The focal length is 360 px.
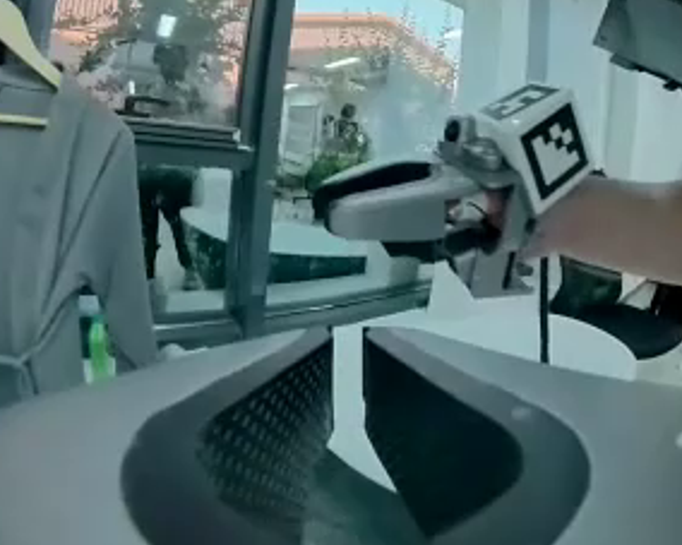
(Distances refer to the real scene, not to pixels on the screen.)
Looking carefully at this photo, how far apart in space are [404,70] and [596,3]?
147.3 centimetres

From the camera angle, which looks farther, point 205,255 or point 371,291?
point 371,291

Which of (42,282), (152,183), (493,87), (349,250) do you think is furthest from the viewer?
(349,250)

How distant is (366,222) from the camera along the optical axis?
24.2cm

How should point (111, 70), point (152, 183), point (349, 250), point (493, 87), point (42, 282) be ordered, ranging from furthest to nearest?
point (349, 250)
point (493, 87)
point (152, 183)
point (111, 70)
point (42, 282)

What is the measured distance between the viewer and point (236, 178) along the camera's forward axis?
1.075 meters

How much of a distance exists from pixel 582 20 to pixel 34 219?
2.542m

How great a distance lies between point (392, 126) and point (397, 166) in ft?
3.706

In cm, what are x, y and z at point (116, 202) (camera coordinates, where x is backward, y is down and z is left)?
(-48.8, -8.7, 33.4)

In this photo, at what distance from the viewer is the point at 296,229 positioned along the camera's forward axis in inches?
52.37

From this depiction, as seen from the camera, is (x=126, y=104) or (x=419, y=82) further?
(x=419, y=82)

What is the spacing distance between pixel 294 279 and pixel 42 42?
1.140 m

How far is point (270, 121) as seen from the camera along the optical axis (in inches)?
38.31

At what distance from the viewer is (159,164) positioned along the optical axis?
891 mm

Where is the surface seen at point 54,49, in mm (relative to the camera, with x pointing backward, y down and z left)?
(-688, -530, 781)

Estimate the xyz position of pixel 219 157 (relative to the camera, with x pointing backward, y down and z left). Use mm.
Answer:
(-965, -314, 349)

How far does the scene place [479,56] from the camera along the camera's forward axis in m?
1.148

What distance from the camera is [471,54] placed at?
1.162 meters

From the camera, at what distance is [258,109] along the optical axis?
96.5 cm

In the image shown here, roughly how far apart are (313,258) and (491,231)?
3.943ft

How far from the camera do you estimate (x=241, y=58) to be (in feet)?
3.028

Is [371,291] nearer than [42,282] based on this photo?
No

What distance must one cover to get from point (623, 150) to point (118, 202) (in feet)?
9.272
